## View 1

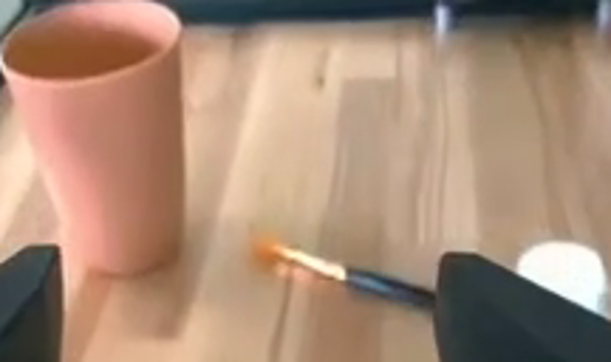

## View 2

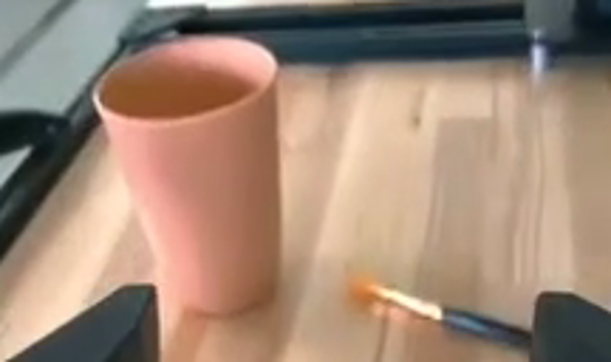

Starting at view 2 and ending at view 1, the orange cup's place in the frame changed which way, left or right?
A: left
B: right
A: left
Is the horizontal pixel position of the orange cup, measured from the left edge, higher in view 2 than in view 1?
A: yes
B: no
A: yes
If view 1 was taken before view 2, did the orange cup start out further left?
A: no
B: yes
B: yes
